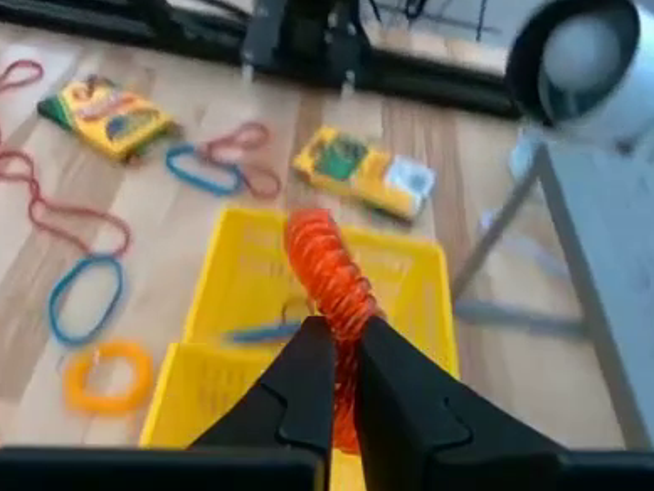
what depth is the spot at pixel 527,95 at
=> Roughly 19.3 in.
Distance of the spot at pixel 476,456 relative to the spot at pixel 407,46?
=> They're about 26.7 in apart.
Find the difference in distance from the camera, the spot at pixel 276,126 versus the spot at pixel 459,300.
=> by 4.0 in
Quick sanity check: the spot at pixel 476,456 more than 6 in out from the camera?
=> nope
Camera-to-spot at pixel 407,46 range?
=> It's 26.6 in away.
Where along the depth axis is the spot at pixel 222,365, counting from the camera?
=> 11.5 in from the camera.
